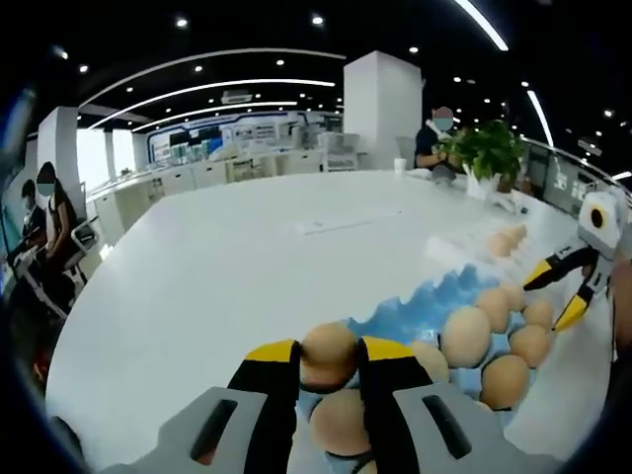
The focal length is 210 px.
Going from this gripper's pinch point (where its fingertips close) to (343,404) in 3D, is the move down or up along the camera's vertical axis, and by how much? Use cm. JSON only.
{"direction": "down", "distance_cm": 3.5}

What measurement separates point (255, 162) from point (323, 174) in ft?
17.075

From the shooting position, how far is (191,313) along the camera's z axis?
0.607 ft

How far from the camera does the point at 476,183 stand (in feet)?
2.091

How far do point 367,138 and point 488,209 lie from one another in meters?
2.872

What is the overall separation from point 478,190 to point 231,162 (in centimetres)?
244.7

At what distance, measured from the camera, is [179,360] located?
131 millimetres

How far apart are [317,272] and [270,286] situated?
62mm

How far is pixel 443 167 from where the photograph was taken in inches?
32.18

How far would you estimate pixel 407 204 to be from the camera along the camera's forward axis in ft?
1.679

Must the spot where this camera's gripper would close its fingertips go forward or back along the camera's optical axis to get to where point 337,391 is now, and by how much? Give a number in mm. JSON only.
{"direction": "back", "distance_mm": 27}

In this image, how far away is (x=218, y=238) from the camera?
1.129ft

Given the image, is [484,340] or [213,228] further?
[213,228]

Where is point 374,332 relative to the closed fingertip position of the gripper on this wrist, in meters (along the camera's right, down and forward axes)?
(0.041, 0.018, 0.021)

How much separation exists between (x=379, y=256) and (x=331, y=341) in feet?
0.684

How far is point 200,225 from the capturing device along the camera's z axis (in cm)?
40.1

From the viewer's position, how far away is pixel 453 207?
1.692ft

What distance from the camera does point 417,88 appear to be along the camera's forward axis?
2.635m

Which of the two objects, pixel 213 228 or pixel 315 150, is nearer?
pixel 213 228

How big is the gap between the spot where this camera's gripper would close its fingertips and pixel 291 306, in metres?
0.089

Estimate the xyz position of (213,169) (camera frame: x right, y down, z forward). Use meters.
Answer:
(-1.240, -0.815, 2.039)

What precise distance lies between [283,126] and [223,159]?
412.5 cm

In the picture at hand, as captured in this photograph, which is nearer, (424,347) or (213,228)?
(424,347)

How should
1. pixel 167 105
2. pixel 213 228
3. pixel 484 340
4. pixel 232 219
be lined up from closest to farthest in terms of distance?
pixel 484 340 → pixel 213 228 → pixel 232 219 → pixel 167 105

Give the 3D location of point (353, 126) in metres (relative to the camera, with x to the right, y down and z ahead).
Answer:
(0.511, -1.987, 3.232)

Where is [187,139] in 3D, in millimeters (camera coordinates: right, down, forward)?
(-3351, -2499, 3903)

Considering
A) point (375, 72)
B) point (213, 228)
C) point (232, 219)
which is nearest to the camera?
point (213, 228)
